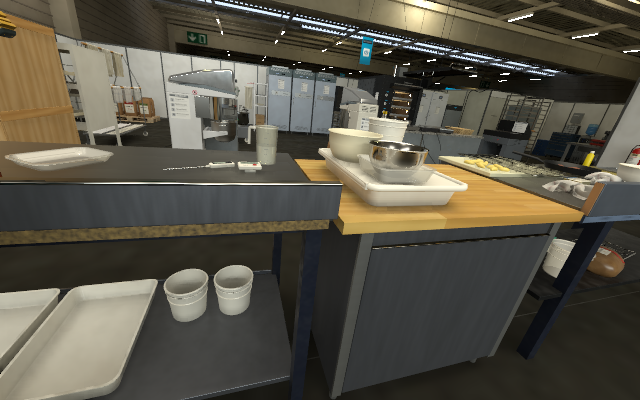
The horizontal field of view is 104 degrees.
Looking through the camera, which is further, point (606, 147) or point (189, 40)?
point (189, 40)

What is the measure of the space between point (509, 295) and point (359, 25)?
1821.5cm

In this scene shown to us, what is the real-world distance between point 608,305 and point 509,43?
1551.0 cm

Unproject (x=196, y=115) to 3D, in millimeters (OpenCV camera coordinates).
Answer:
(-1653, -1131, 3371)

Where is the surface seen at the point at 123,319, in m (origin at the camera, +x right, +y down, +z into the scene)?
(-0.847, 0.515, 1.086)

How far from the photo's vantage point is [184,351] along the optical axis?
0.988m

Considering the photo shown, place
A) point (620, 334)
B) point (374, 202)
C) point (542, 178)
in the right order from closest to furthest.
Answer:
1. point (374, 202)
2. point (542, 178)
3. point (620, 334)

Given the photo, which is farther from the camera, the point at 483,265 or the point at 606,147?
the point at 606,147

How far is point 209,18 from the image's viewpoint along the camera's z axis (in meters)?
17.645

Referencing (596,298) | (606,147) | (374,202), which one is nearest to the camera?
(374,202)

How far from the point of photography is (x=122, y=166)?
83.5 cm

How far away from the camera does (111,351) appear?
955mm

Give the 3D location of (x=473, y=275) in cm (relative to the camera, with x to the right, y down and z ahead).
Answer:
(57.7, 28.4, 94.7)

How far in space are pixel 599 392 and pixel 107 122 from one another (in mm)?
5040

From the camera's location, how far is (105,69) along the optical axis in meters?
3.266

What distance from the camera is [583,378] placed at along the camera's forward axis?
130.1 cm

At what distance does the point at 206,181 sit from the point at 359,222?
385 mm

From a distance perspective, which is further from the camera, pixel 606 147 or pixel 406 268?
pixel 606 147

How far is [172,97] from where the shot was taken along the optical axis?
3226 mm

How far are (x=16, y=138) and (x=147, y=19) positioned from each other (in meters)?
19.312

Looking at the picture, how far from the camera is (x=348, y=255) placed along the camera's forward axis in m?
0.824

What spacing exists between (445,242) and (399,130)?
0.498 meters

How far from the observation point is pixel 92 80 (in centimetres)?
297.6
